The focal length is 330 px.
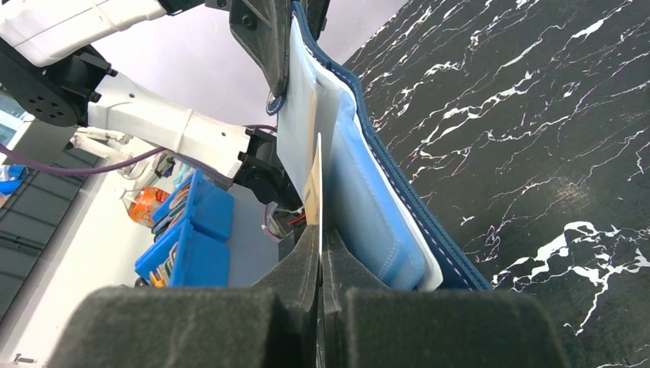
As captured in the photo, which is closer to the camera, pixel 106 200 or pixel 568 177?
pixel 568 177

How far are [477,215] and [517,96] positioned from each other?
0.152 m

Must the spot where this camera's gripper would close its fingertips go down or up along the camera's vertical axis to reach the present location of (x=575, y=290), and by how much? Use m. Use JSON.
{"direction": "down", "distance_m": 0.063}

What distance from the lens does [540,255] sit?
0.285 meters

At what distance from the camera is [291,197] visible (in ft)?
1.720

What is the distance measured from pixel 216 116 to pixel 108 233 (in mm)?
1884

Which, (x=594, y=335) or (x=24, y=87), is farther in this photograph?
(x=24, y=87)

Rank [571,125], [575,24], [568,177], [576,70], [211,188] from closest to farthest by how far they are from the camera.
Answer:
[568,177], [571,125], [576,70], [575,24], [211,188]

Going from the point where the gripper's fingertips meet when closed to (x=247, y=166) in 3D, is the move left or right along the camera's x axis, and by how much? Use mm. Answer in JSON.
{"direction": "left", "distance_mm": 100}

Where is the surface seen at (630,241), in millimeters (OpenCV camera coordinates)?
(229, 40, 247)

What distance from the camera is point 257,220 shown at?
26.44 inches

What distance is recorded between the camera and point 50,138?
876 millimetres

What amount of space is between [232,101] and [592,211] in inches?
27.64

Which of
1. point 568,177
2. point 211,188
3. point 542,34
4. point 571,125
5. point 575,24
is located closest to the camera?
point 568,177

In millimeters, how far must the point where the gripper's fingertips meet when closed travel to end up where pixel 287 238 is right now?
426

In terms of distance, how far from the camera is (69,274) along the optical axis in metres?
1.926

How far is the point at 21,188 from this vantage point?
204.9 centimetres

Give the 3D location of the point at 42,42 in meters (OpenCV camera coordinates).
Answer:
(-0.283, -0.145, 0.329)

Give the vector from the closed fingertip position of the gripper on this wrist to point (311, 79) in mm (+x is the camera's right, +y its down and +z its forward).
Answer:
(2, -62, -14)

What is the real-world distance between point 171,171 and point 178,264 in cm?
86.9

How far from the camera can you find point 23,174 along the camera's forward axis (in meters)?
2.166

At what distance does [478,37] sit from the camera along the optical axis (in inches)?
18.54

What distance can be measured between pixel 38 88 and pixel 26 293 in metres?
2.056

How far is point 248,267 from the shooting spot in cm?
61.2

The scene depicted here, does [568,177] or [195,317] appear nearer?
[195,317]

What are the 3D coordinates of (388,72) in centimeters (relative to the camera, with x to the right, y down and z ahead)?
(11.2, -20.6, 59.5)

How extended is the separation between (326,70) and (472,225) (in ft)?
0.903
